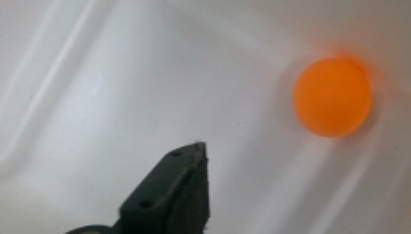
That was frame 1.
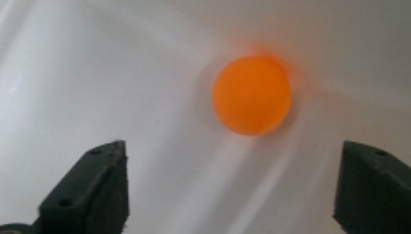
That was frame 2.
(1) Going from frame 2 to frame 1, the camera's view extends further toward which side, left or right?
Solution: left
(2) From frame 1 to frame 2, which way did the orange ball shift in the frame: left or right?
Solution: left
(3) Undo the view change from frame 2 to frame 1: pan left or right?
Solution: right
